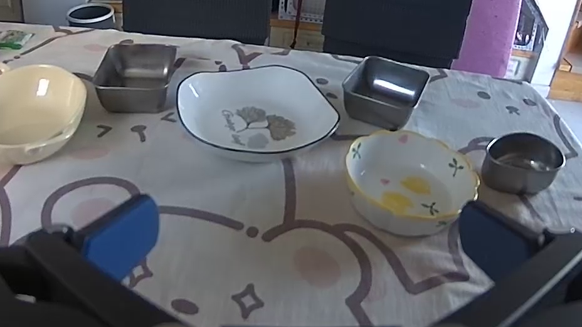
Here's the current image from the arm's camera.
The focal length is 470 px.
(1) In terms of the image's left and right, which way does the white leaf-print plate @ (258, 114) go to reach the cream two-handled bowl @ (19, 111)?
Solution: Left
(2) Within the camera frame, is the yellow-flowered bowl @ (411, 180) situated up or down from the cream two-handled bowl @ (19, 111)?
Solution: Down
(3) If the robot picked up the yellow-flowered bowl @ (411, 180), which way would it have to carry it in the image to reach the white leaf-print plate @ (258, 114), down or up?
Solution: Up
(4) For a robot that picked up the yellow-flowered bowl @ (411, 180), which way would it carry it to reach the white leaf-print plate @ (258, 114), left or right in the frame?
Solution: Left
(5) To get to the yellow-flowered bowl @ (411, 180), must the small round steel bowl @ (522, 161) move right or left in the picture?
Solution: Left
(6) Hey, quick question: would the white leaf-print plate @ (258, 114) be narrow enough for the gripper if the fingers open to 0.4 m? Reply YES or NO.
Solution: YES
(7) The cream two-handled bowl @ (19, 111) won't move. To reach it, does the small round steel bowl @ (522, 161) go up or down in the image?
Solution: Up
